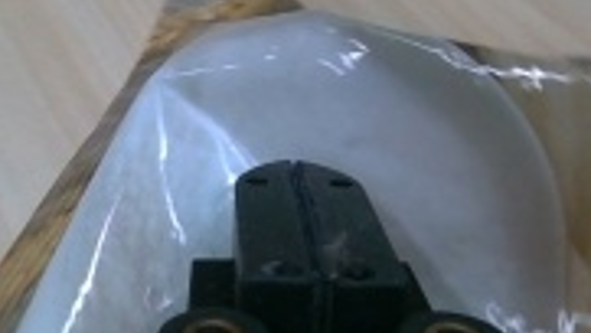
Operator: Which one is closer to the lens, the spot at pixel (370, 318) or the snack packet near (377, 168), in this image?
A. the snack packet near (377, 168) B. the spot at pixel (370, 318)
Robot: B
